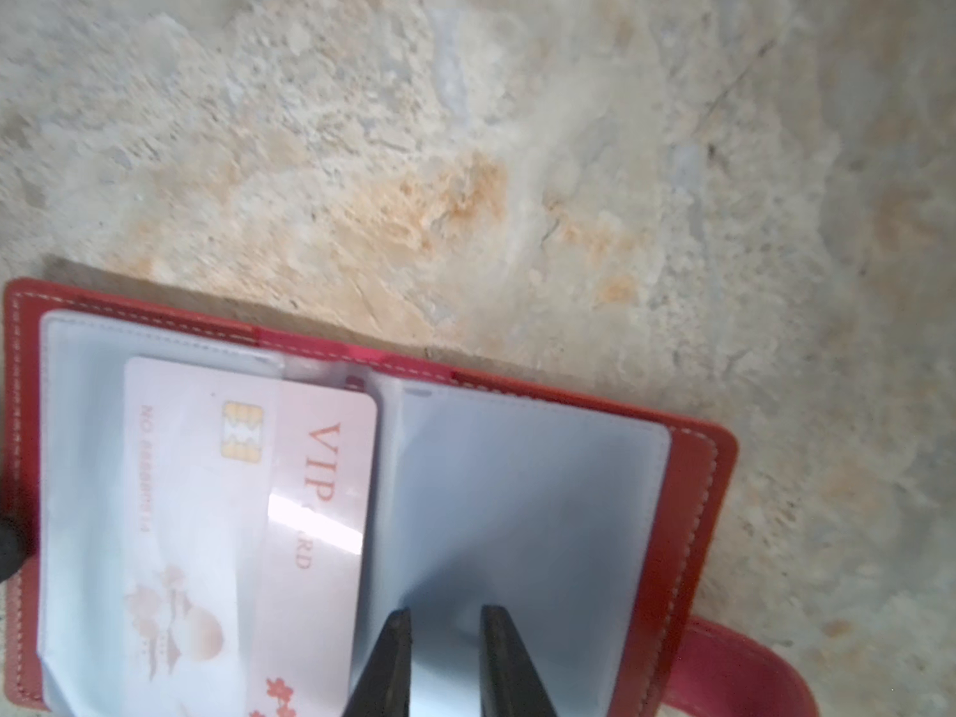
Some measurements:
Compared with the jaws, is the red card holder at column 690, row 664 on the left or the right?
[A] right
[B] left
A
